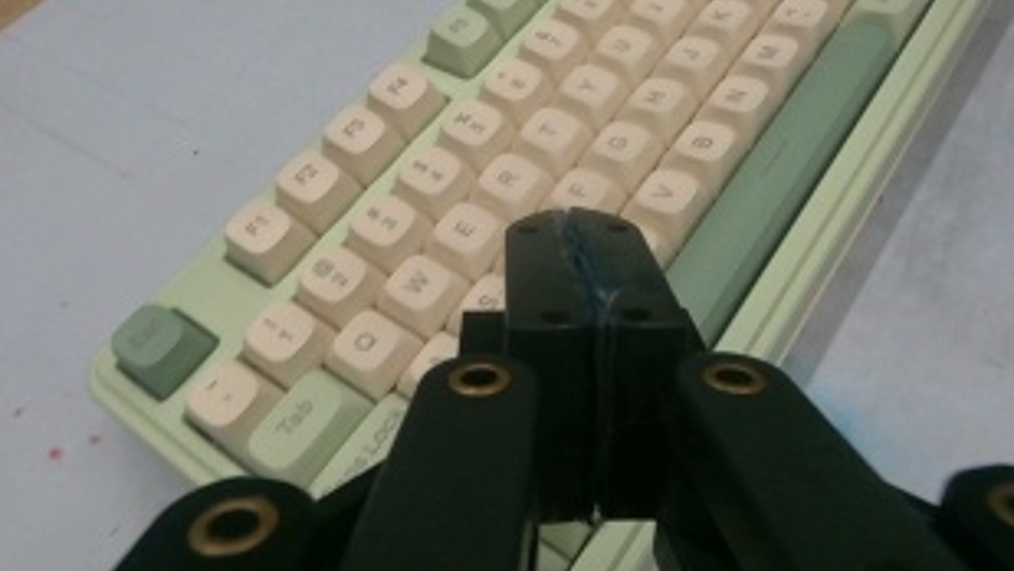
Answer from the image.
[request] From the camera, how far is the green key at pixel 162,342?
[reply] 16.9 centimetres
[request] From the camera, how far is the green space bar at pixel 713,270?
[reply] 16.4 centimetres
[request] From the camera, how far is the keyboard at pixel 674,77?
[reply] 19.9 centimetres
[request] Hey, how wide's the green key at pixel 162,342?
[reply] 2.0 centimetres
